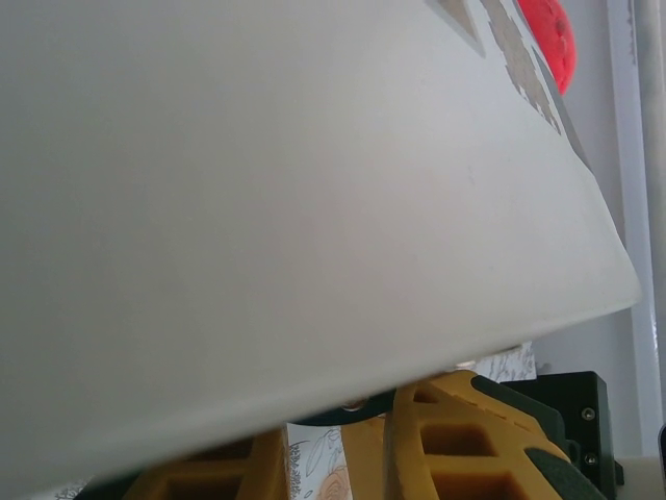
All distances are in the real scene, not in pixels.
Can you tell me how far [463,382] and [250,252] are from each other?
0.359 ft

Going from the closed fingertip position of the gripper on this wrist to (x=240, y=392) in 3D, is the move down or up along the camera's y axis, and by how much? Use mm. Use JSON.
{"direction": "up", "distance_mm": 21}

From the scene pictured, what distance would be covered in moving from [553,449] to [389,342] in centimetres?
3.4

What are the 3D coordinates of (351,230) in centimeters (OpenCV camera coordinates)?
(0.3, -0.2, 5.2)

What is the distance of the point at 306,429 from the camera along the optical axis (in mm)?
211

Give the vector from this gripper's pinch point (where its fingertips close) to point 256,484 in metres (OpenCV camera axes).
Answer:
(-0.012, -0.003, -0.038)

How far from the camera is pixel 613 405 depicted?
0.61 meters

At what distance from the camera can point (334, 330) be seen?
0.05 metres

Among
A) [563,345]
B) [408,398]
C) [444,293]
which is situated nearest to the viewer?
[444,293]

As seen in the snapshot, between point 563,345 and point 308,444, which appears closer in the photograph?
point 308,444

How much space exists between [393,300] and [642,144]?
643mm

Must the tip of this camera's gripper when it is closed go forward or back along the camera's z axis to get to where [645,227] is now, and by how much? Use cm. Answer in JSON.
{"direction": "forward", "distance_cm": 45.4}

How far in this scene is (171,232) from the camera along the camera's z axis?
0.131 feet

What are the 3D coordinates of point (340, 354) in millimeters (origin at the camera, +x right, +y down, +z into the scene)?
(1, 12, 47)

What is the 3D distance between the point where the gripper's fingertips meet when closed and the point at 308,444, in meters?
0.14

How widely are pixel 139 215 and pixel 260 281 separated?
14mm

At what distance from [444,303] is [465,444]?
2.9 cm

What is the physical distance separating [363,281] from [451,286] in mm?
18

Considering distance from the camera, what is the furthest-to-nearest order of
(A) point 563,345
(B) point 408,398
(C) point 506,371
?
1. (A) point 563,345
2. (C) point 506,371
3. (B) point 408,398

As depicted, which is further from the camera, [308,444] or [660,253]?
[660,253]

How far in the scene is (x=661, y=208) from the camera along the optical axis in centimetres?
54.3

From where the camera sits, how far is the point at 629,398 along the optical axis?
597 millimetres

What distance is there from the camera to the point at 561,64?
1.026ft

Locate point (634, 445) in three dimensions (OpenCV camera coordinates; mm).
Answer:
(455, 290, 604)

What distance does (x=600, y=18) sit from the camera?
532 mm

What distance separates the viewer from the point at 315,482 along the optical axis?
215 millimetres

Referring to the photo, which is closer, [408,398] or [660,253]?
[408,398]
